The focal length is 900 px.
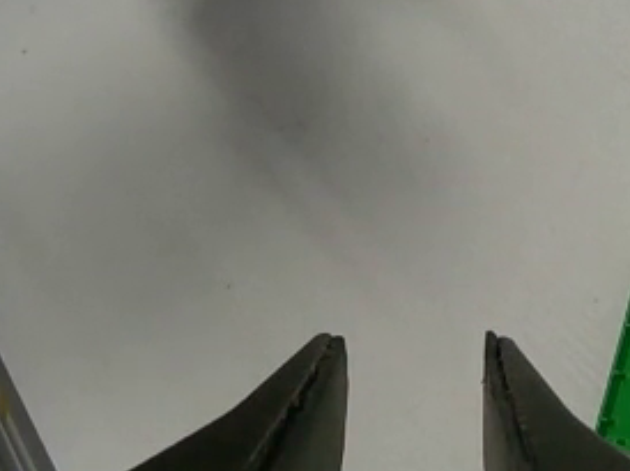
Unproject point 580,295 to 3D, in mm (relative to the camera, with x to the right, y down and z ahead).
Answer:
(94, 21, 311)

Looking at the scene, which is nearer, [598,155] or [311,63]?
[598,155]

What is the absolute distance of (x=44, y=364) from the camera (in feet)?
1.595

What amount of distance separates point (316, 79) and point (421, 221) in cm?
9.4

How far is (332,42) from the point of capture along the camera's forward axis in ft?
1.355

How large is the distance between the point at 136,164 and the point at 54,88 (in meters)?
0.095

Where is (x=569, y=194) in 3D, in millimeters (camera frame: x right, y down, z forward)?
(93, -15, 323)

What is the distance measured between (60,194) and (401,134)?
21.8 cm

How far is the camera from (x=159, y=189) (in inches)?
18.19

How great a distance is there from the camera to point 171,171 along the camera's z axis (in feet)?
1.510

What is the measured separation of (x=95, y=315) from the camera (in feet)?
1.544

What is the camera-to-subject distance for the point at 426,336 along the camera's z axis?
0.347 m

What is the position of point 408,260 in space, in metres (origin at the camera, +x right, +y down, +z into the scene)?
(0.038, 0.010, 0.361)

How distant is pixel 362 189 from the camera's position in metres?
0.383

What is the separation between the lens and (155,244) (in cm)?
45.5

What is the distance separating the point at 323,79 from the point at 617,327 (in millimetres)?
181

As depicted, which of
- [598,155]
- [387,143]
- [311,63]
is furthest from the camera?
[311,63]

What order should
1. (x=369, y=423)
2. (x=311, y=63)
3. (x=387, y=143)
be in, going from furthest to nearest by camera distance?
(x=311, y=63) → (x=387, y=143) → (x=369, y=423)

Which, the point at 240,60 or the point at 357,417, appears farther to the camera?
the point at 240,60

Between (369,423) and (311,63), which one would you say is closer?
(369,423)

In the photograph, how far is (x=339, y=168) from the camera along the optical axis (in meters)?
0.394

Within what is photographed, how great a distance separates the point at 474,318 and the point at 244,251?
124 millimetres

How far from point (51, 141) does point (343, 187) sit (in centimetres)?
21.1
